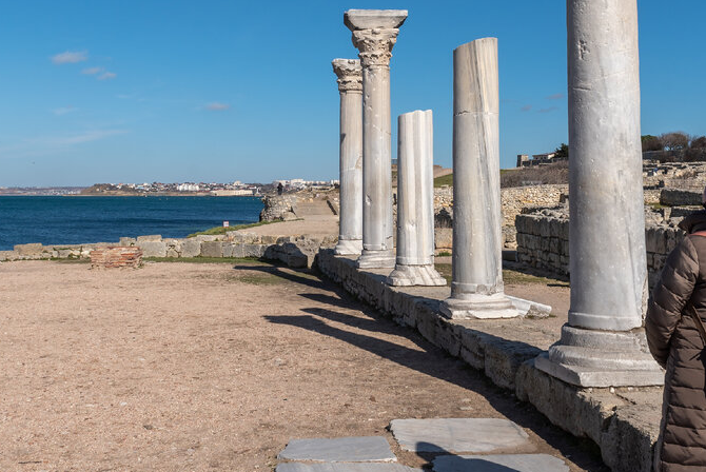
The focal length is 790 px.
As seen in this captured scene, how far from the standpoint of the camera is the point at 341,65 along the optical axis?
16160 mm

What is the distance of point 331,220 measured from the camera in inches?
1410

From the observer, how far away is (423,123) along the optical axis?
11.4 meters

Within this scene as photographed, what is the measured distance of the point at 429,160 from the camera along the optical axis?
11.6 m

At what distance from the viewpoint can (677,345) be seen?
3.07m

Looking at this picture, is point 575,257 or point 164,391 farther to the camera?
point 164,391

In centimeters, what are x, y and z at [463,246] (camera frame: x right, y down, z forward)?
(122, 11, 876)

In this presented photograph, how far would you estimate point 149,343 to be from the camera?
953 centimetres

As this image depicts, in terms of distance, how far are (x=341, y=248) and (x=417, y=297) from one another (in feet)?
19.8

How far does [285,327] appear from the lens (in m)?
10.6

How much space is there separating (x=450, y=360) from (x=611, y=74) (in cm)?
385

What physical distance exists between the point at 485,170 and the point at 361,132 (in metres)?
7.13

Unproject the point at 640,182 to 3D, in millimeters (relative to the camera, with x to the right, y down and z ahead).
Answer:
(2073, -384, 5614)

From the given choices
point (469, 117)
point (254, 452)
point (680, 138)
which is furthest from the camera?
point (680, 138)

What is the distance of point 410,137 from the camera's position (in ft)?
37.5

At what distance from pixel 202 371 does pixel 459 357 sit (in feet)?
8.55

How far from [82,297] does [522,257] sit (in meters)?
10.3

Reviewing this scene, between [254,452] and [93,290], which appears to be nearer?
[254,452]

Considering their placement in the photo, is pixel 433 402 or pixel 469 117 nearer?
pixel 433 402

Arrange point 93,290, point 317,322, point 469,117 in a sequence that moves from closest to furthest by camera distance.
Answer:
point 469,117
point 317,322
point 93,290

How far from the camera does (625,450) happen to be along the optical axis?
15.5 feet

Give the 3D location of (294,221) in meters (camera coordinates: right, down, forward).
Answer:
(-2.59, -0.66, 35.41)

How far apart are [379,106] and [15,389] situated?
25.8ft
